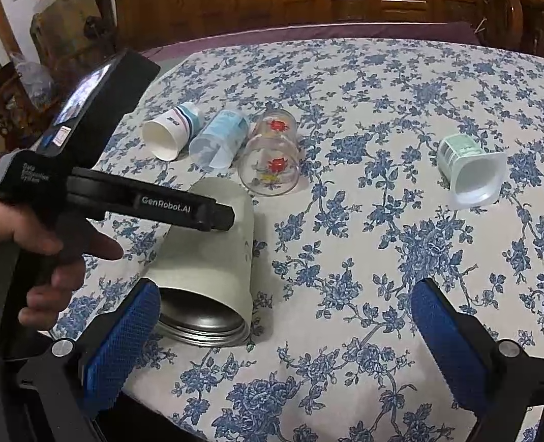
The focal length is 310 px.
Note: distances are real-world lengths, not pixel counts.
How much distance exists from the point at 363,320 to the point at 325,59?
547mm

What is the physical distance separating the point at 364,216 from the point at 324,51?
0.495m

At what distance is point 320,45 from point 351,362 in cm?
68.5

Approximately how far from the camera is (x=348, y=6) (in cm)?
109.5

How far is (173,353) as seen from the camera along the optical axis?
250mm

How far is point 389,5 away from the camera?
1017mm

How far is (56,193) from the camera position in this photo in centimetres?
12.8

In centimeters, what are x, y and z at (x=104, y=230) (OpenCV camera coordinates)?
(-22.5, 1.7, 38.0)

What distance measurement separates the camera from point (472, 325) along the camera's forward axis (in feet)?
0.261

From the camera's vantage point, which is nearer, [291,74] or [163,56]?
[291,74]

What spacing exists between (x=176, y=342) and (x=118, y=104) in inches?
8.00

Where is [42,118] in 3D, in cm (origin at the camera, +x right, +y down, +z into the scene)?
(-118.6, -49.2, 122.2)

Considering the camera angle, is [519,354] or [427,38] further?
[427,38]

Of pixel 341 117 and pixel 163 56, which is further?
pixel 163 56

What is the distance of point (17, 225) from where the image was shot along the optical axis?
123mm

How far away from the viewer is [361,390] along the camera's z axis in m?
0.198

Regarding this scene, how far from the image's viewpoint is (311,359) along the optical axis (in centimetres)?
22.4

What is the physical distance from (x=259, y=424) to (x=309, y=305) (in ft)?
0.355

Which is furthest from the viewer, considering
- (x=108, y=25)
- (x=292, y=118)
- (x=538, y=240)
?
(x=108, y=25)

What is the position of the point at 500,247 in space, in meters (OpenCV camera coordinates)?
(0.213, 0.030, 0.236)

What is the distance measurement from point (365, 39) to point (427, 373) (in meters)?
0.711

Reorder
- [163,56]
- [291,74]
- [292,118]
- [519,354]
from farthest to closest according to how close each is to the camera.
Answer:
[163,56] > [291,74] > [292,118] > [519,354]

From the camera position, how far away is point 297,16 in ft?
3.995
